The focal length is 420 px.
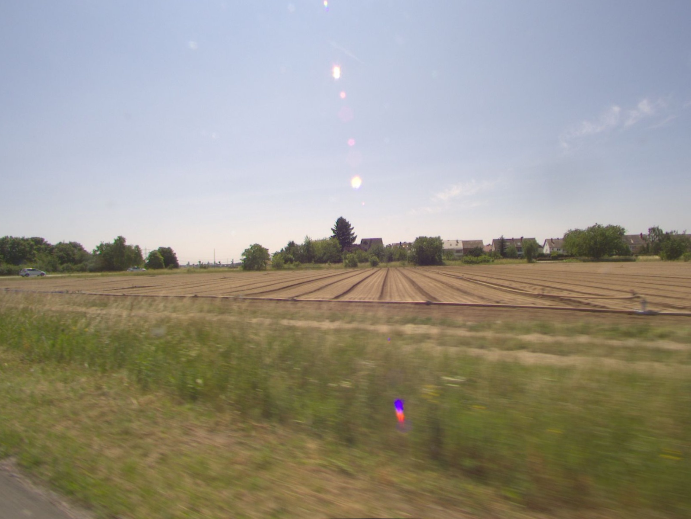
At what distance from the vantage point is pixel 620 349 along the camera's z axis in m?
6.19

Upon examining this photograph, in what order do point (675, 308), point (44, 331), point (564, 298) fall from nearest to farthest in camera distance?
1. point (44, 331)
2. point (675, 308)
3. point (564, 298)

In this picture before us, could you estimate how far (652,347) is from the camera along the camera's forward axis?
6.05 metres

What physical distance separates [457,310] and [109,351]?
872 centimetres

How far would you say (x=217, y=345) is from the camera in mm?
5882

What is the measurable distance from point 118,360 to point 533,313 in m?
9.58

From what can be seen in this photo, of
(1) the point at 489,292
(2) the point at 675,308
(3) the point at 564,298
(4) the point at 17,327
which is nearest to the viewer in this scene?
(4) the point at 17,327

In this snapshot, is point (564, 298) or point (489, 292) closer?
point (564, 298)

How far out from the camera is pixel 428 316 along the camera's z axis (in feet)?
35.1

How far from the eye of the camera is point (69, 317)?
902 cm

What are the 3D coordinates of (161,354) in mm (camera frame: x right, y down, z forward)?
(-2619, 1308, 6233)

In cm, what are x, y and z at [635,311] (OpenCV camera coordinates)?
(813, 140, 1135)

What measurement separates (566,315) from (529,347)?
512 centimetres

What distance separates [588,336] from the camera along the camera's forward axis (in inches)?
306

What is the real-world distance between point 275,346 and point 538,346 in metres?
4.14

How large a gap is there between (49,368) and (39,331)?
2.17 meters

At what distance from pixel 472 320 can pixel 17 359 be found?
29.6ft

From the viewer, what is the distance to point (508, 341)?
7.01m

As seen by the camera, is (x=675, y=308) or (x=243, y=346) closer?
(x=243, y=346)

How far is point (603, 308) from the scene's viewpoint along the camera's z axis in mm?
13052

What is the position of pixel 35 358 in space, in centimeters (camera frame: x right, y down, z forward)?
(-556, 172, 798)

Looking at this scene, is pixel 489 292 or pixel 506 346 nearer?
pixel 506 346

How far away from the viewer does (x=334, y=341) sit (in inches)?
229
